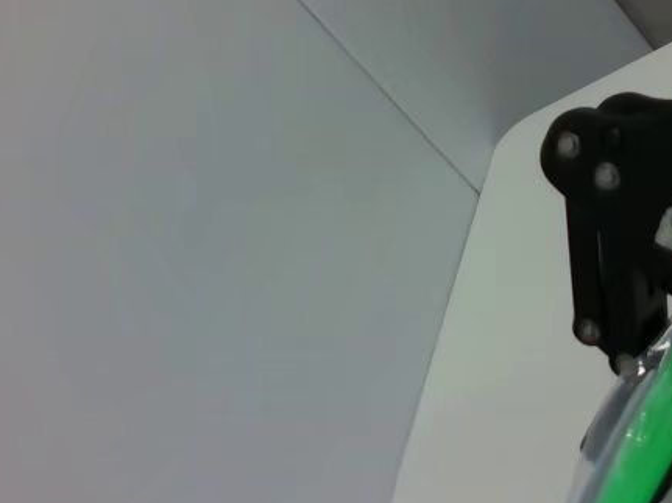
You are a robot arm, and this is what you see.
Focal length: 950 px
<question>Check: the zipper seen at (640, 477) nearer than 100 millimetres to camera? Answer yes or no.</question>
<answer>no</answer>
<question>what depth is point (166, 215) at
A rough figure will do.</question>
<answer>around 473 millimetres</answer>
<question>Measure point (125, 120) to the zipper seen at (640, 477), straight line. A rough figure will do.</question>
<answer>around 379 millimetres</answer>
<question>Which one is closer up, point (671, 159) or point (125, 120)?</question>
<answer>point (671, 159)</answer>
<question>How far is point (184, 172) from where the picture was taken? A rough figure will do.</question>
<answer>around 489 millimetres</answer>
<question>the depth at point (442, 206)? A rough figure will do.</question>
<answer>around 642 millimetres</answer>
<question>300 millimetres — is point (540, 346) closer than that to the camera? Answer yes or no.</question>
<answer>no</answer>
